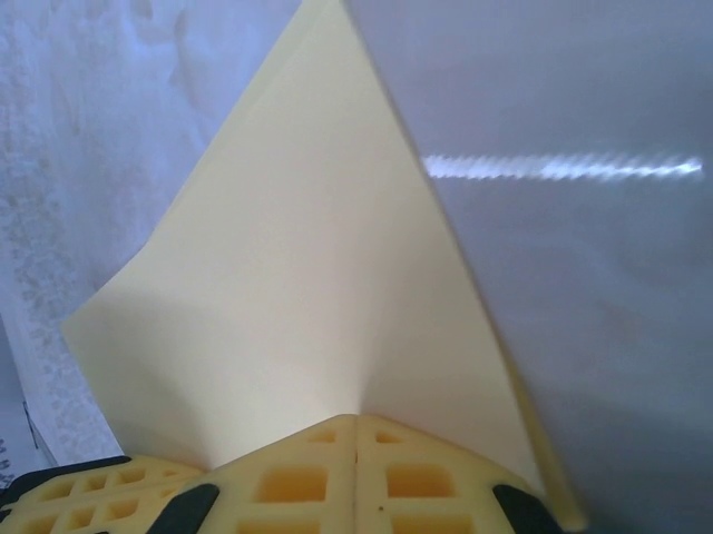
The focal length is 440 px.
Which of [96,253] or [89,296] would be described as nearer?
[96,253]

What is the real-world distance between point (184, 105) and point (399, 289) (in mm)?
80

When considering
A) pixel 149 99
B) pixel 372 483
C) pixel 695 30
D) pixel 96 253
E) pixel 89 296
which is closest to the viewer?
pixel 695 30

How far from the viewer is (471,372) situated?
69 mm

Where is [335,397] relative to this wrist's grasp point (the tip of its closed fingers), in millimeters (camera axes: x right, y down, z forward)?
(-5, -8, 2)

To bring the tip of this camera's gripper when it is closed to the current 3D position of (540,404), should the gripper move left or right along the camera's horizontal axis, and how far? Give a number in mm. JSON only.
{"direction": "right", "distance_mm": 26}

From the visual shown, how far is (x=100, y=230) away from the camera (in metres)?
0.183

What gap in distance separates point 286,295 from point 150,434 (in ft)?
0.439

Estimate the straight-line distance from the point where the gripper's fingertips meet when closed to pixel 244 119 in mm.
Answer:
74

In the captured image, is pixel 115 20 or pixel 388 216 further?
pixel 115 20

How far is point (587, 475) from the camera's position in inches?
2.41

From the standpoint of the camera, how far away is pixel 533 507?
0.187 ft

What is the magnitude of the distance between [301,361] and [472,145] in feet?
0.205

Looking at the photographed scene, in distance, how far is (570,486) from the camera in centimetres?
6.3

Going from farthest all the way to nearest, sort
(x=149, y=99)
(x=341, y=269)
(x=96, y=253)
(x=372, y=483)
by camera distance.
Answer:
(x=96, y=253) > (x=149, y=99) > (x=341, y=269) > (x=372, y=483)

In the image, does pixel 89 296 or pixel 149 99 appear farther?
pixel 89 296

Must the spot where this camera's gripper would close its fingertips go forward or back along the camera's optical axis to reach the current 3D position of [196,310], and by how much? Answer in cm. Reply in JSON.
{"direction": "forward", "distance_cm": 4.0}

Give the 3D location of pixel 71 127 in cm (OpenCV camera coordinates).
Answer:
(-11.8, -6.0, 18.0)

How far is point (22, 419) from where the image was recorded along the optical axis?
556mm

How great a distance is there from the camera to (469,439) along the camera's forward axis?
0.073 m

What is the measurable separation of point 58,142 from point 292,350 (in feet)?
0.560

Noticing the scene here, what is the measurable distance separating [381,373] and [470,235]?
0.109 ft

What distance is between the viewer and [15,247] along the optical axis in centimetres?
33.5

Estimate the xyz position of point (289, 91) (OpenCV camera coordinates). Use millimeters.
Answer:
(-13, -35, 85)

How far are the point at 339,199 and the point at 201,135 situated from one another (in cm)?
5.2

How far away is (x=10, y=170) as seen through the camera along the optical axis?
0.283 metres

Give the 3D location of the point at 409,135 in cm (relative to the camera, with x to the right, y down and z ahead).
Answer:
(0.8, -2.1, 6.9)
